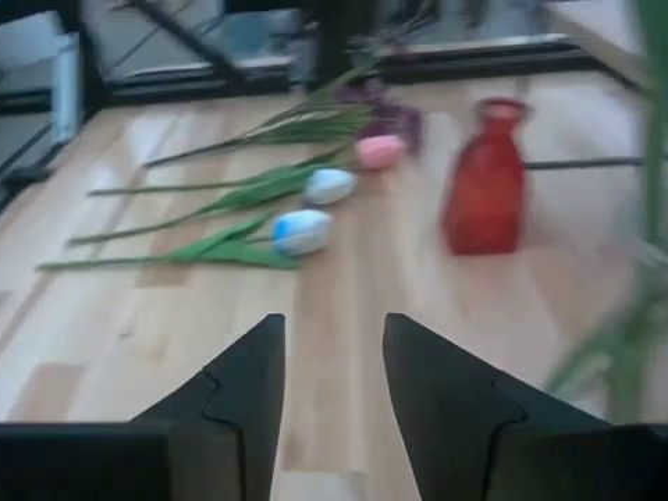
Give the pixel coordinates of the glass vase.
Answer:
(486, 174)

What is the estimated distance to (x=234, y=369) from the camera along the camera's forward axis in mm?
74

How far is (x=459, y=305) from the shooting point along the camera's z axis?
0.325 meters

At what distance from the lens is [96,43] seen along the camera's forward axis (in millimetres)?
621

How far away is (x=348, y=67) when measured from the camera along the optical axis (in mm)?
642

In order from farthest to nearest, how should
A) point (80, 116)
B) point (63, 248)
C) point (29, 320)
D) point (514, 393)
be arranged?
point (80, 116), point (63, 248), point (29, 320), point (514, 393)

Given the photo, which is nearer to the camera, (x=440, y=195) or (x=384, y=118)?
(x=440, y=195)

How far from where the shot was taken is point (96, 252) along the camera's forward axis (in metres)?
0.384

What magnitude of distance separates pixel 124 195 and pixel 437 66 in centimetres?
46.8

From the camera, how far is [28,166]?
511mm

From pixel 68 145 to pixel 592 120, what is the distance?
645 mm

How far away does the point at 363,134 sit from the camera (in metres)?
0.488

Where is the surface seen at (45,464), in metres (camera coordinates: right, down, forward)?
(-0.023, 0.017, 0.034)

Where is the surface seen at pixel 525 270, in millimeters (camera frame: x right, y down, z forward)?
(142, 15, 351)

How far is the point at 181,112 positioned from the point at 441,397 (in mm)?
639

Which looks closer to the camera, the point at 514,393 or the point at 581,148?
the point at 514,393

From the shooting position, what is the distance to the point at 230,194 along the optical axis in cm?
42.7

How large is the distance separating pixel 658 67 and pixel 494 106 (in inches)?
7.94
